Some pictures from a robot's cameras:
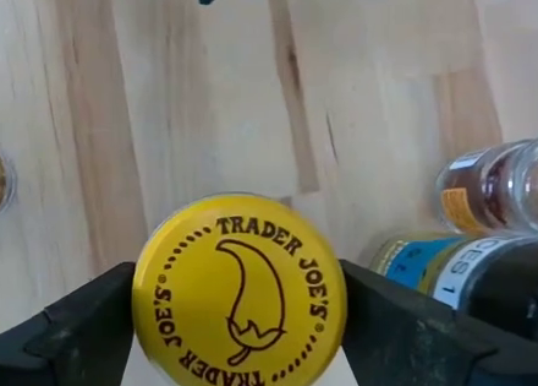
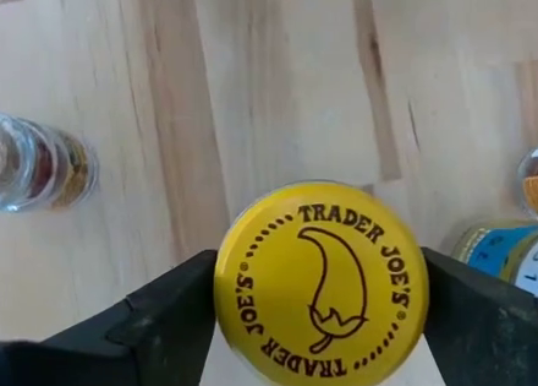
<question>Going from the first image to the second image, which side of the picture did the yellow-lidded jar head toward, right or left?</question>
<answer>right</answer>
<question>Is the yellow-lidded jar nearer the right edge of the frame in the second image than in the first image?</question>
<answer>yes</answer>
